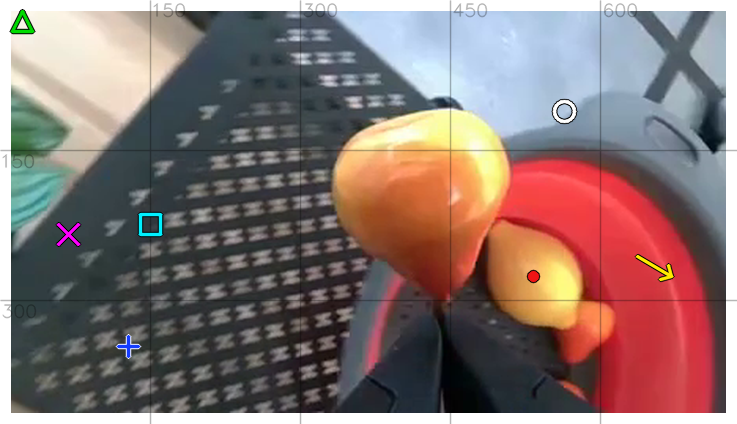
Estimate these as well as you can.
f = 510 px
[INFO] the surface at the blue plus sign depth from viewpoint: 8.4 inches
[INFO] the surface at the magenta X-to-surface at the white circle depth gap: 52.9 inches
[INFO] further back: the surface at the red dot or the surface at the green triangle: the surface at the green triangle
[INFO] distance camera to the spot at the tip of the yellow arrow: 9.4 inches
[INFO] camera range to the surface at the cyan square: 8.7 inches
